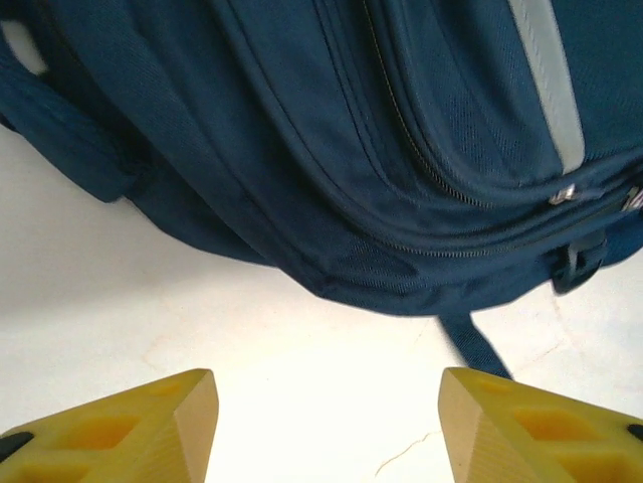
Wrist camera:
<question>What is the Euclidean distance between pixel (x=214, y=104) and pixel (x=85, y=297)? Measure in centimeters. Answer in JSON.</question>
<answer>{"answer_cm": 11.3}</answer>
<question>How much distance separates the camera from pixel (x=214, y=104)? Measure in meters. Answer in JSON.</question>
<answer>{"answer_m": 0.123}</answer>
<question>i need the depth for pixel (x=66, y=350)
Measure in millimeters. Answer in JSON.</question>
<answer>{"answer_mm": 173}</answer>
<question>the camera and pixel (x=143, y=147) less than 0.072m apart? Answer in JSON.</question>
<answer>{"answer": false}</answer>
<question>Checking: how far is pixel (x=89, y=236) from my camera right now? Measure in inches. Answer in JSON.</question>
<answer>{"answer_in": 7.1}</answer>
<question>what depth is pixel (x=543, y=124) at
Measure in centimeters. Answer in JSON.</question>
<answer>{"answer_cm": 12.5}</answer>
